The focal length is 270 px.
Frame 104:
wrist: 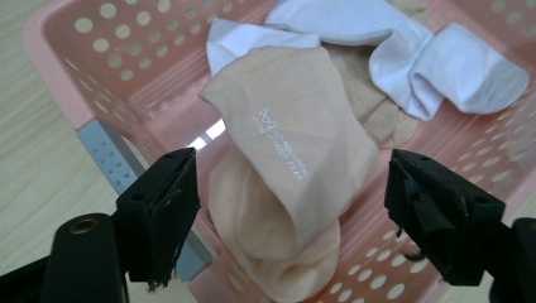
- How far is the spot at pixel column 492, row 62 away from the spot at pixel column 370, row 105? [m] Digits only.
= 0.119
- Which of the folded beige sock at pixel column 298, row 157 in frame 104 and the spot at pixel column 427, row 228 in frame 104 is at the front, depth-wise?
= spot at pixel column 427, row 228 in frame 104
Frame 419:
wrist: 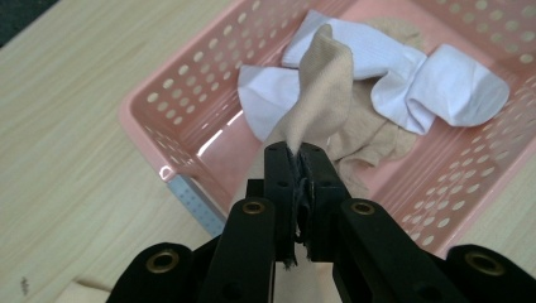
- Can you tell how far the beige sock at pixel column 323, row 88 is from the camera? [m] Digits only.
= 0.130
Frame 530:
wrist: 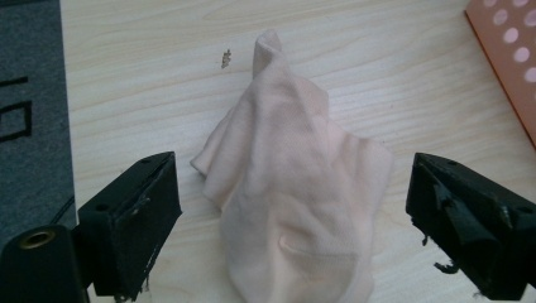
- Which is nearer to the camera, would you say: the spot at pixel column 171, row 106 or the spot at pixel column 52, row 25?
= spot at pixel column 171, row 106
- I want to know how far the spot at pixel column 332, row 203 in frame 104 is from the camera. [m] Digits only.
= 0.139
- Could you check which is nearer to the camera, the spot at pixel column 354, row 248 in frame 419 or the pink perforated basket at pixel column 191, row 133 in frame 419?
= spot at pixel column 354, row 248 in frame 419
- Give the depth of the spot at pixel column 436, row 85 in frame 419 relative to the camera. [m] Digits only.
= 0.242
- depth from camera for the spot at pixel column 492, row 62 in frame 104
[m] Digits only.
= 0.217
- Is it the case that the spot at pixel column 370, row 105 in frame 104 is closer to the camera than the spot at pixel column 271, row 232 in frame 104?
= no
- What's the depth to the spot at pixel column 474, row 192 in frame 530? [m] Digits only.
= 0.069
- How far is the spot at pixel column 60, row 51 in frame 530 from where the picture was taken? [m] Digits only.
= 0.904
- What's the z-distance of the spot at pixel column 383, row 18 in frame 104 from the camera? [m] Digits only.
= 0.207
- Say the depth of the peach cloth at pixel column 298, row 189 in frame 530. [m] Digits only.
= 0.141
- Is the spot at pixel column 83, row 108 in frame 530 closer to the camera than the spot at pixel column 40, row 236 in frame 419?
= yes
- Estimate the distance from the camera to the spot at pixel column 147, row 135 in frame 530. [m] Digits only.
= 0.178
